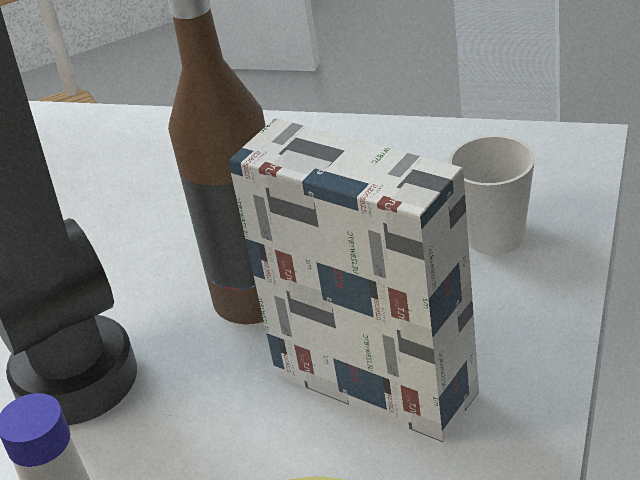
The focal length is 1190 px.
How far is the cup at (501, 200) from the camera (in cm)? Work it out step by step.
Real size ≈ 10.3 cm
Endpoints: (485, 136), (514, 249)
Apparent size = sqrt((514 - 485)^2 + (249 - 136)^2) = 117 px
Depth = focal length * real size / apparent size = 1190 * 10.3 / 117 = 104.8 cm
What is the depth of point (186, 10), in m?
0.86
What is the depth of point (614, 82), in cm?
291.7
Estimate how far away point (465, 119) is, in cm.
122.4
